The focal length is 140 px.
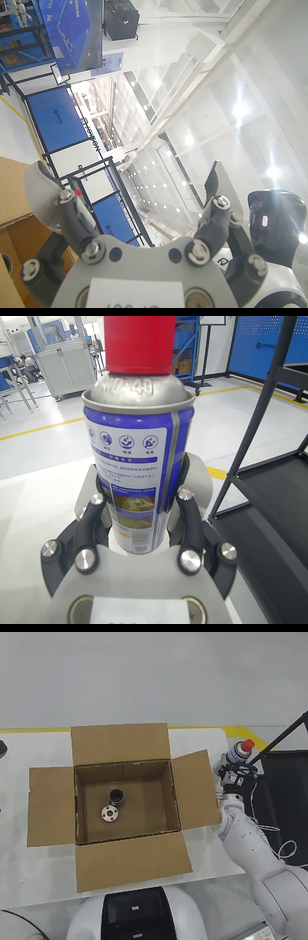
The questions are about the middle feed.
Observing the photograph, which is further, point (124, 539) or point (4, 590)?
point (4, 590)

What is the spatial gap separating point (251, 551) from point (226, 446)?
0.863 meters

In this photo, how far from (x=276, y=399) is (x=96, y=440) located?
2701 mm

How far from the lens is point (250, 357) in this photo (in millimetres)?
2120

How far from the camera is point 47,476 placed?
0.283m

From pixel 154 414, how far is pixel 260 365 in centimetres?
302.2

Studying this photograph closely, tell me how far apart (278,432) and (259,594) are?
4.726 ft

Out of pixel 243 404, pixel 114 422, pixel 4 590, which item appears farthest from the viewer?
pixel 243 404

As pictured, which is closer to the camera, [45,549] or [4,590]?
[45,549]

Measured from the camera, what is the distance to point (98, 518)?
7.7 cm

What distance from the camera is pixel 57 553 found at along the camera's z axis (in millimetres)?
62

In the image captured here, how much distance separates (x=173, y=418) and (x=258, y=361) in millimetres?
3046

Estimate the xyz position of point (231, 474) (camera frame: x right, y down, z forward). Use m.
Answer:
(0.302, 0.018, 0.559)

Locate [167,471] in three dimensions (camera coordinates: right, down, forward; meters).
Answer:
(0.007, 0.001, 0.081)

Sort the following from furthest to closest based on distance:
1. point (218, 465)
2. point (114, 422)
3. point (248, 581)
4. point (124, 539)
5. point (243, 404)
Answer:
point (243, 404) → point (218, 465) → point (248, 581) → point (124, 539) → point (114, 422)

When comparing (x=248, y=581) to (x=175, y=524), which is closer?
(x=175, y=524)

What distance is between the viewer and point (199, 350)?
2.389 m

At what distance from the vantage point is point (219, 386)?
243.8 cm

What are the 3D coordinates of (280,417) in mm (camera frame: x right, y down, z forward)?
(1443, -599, 1555)

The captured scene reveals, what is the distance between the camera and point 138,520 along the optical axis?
99 millimetres

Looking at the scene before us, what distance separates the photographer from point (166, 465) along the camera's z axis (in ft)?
0.256

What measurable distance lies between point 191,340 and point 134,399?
9.818 ft

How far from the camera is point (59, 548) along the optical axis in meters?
0.063
